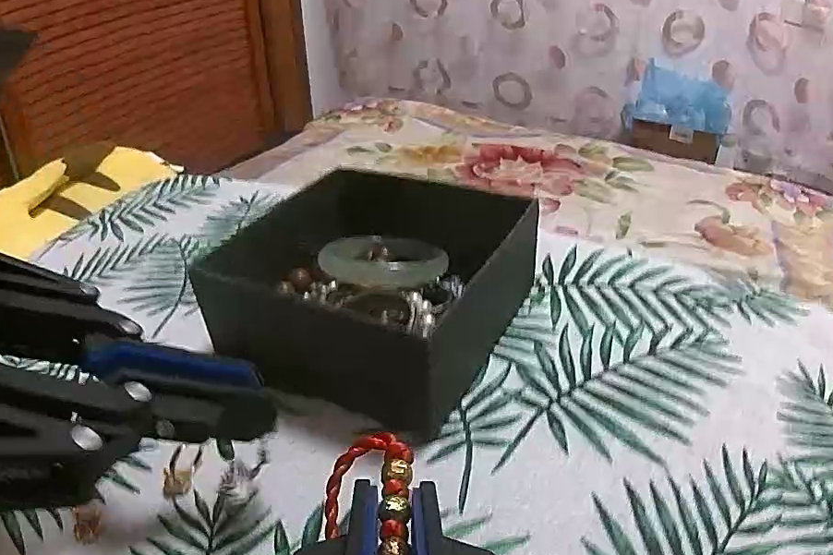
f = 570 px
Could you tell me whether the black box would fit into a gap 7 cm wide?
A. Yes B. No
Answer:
B
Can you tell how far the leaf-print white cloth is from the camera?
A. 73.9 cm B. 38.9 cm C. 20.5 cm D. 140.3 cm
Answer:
C
